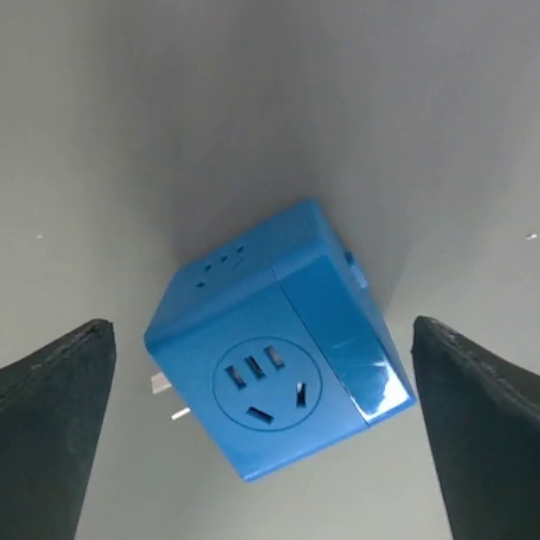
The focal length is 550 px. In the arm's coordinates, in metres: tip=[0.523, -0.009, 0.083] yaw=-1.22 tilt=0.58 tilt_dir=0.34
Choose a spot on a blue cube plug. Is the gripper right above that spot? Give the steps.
Blue cube plug: at (268, 334)
Where the gripper would land: (261, 331)
Offset right in the image: about 0.002 m
Offset up in the image: about 0.000 m
Image right, in the arm's axes = (cos(yaw), sin(yaw)) = (cos(-1.22), sin(-1.22)) = (0.344, -0.939)
Image up, in the arm's axes = (-sin(yaw), cos(yaw)) = (0.939, 0.344)
Move = offset right * image right + offset up * image up = 0.002 * (0.344, -0.939) + 0.000 * (0.939, 0.344) = (0.001, -0.002) m
New position = tip + move = (0.523, -0.009) + (0.001, -0.002) = (0.524, -0.011) m
Distance to move = sqrt(0.001^2 + (-0.002)^2) = 0.002 m
Lined up (within 0.02 m)? 0.002 < 0.02, so yes
